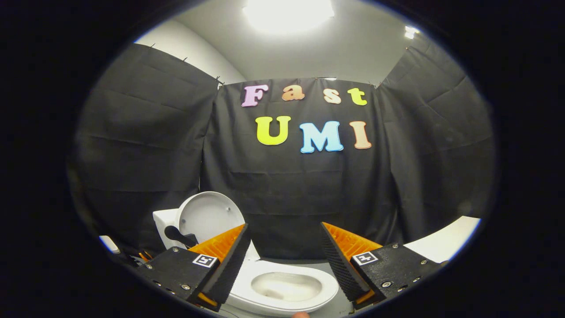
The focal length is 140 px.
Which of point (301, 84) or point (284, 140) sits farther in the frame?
point (301, 84)

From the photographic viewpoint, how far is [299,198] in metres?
1.111

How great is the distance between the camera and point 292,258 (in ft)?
3.316

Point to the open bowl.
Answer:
[283, 285]

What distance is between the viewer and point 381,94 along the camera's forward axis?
3.854 ft

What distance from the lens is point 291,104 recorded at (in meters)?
1.366

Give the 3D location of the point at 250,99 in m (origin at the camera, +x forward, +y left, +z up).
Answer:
(1.382, 0.399, 0.806)

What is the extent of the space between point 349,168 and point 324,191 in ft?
1.016

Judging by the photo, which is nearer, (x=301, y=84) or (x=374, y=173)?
(x=374, y=173)

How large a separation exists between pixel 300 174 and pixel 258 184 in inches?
13.66

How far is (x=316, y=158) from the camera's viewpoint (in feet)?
3.873

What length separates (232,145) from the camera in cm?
119.9

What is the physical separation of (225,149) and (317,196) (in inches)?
35.08

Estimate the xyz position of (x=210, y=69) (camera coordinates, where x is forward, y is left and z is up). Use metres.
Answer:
(1.638, 1.274, 1.832)

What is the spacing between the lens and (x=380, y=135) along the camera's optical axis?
1.116m

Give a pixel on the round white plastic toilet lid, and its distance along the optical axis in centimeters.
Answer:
(208, 215), 42.4 centimeters

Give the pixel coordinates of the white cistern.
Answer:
(162,220)

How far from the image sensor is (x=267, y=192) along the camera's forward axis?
3.706ft

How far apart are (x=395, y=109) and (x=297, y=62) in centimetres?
231.2

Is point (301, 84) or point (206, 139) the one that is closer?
point (206, 139)
